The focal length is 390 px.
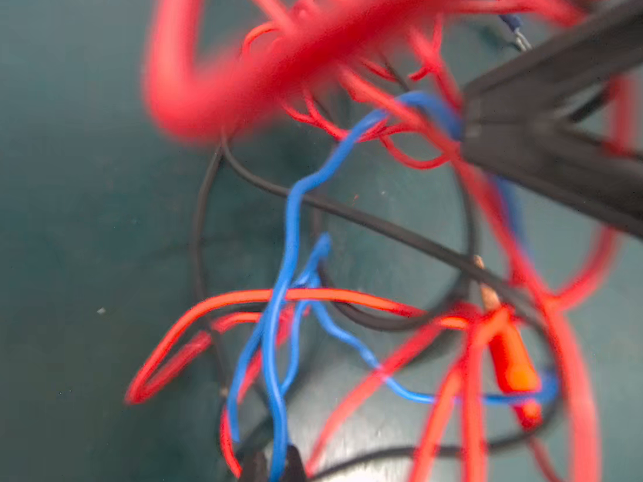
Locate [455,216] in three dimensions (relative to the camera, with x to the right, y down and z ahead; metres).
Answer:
(0.056, -0.010, 0.183)

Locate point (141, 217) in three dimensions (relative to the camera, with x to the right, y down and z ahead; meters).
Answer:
(-0.069, -0.008, 0.142)

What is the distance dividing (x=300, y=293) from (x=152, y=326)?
55 millimetres

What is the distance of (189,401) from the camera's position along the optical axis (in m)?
0.135

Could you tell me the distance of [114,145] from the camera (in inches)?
5.64

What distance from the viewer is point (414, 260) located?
0.567 ft

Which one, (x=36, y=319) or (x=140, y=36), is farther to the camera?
(x=140, y=36)

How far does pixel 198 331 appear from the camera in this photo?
5.53 inches

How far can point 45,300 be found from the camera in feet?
0.413

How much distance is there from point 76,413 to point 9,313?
0.131 ft

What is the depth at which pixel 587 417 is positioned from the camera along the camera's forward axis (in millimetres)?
183

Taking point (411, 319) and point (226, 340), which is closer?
point (226, 340)

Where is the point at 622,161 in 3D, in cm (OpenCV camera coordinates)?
(4.9, -1.2, 7.5)

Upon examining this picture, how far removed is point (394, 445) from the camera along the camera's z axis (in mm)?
155

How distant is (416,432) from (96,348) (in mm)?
124

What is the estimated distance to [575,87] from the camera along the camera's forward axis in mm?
76

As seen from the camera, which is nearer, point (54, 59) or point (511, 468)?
point (54, 59)

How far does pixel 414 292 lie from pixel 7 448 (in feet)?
0.514

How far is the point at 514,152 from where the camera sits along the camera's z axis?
0.083 metres

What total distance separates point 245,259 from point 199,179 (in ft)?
0.113

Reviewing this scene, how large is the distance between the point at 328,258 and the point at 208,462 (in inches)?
3.29
